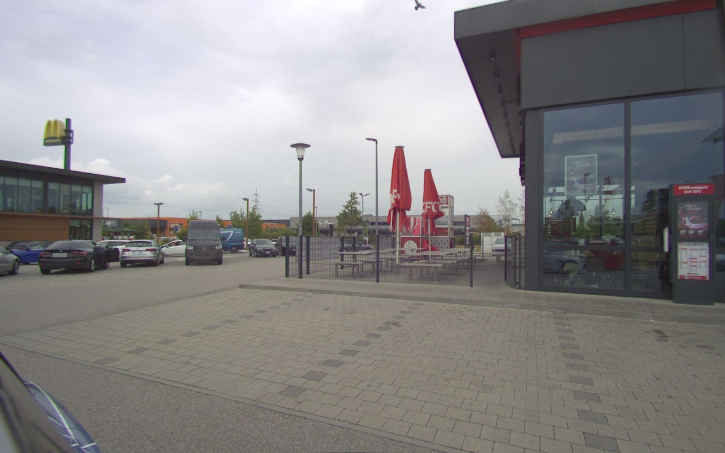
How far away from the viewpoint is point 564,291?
8.15 m

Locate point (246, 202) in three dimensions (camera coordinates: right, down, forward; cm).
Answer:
(-1269, -250, 4346)

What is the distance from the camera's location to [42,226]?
43609 millimetres

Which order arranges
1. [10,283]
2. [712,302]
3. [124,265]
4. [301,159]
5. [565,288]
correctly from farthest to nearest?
1. [124,265]
2. [10,283]
3. [301,159]
4. [565,288]
5. [712,302]

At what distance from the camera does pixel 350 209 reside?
3934 cm

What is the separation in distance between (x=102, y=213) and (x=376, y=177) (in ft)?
154

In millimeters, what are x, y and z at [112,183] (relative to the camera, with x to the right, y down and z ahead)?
(-32652, -5468, 50382)

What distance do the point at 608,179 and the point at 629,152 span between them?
25.7 metres

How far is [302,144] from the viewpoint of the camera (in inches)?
458

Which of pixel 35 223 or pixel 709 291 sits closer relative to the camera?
pixel 709 291

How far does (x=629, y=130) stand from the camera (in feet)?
25.7

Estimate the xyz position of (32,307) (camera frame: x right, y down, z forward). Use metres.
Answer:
(-6.50, 1.61, 7.55)

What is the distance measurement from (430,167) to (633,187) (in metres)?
9.30

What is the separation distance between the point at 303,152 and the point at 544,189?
6.83 meters

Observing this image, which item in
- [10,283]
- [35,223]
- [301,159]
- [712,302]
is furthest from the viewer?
[35,223]

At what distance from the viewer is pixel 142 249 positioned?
19727 mm

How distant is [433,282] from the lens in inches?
383

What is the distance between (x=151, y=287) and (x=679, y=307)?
39.7 ft

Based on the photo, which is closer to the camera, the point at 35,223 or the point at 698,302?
the point at 698,302

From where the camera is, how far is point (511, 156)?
2238cm

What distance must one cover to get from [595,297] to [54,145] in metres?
77.1

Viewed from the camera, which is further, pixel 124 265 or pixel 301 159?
pixel 124 265

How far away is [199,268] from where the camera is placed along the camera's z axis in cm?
1948
